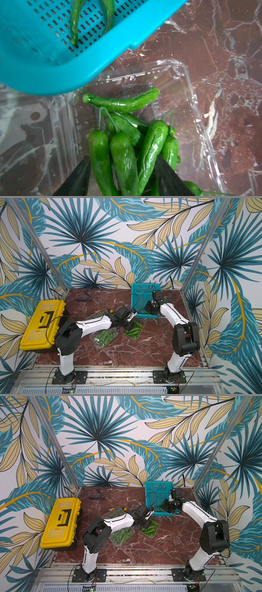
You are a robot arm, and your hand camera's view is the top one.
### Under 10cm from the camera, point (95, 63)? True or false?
True.

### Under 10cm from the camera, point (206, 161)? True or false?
False.

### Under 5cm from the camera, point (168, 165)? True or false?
False.

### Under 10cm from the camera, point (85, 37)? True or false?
False.

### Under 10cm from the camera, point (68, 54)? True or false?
False.

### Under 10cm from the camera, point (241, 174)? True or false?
False.

